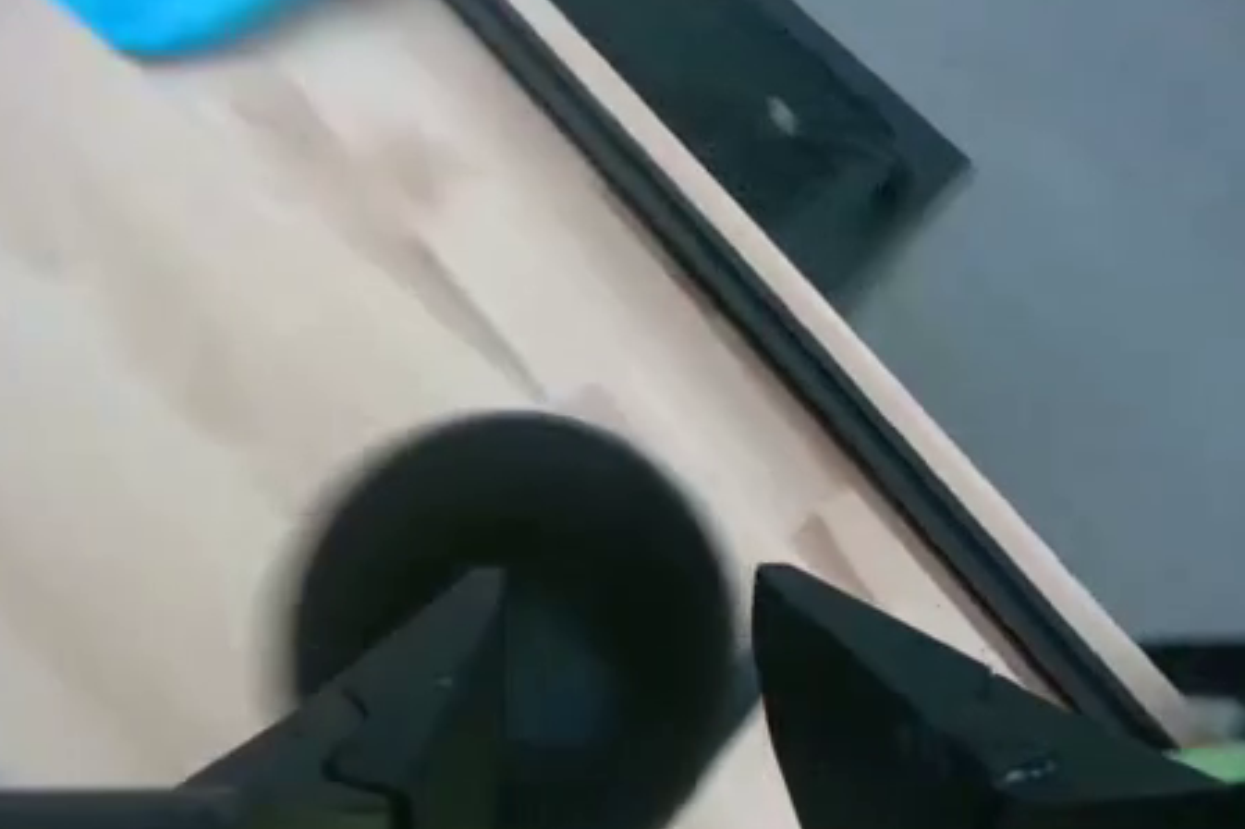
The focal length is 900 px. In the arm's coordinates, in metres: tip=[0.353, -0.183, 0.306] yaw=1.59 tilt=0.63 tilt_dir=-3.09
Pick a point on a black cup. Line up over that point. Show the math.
Black cup: pixel (514, 492)
Where the gripper would land: (615, 618)
Offset right in the image ≈ -0.017 m
Offset up in the image ≈ 0.021 m
Image right, in the arm's axes = (cos(yaw), sin(yaw)) = (cos(1.59), sin(1.59)) = (-0.019, 1.000)
Image up, in the arm's axes = (-sin(yaw), cos(yaw)) = (-1.000, -0.019)
Move = offset right × image right + offset up × image up = -0.017 × (-0.019, 1.000) + 0.021 × (-1.000, -0.019) = (-0.021, -0.017) m
Target = tip + move = (0.353, -0.183) + (-0.021, -0.017) = (0.332, -0.200) m
Distance to move = √((-0.021)² + (-0.017)²) = 0.027 m
Already lined up (within 0.02 m)? 0.027 ≥ 0.02, so no
